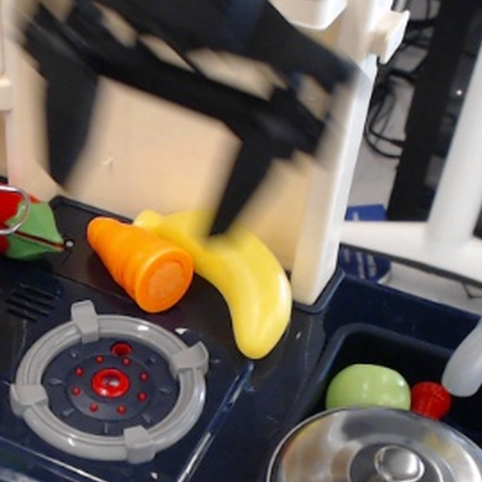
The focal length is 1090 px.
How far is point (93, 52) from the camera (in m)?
0.331
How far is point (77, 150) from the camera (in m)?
0.366
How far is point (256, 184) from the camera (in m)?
0.336
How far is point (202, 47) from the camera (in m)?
0.312
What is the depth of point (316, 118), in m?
0.327
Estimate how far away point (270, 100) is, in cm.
33.3
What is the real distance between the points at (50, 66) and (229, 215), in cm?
7.3
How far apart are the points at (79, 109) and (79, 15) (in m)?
0.028
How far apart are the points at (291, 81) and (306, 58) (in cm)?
1.2
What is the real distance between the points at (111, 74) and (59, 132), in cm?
2.5
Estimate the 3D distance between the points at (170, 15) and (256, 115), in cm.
4.0
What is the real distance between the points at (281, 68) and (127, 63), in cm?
4.8
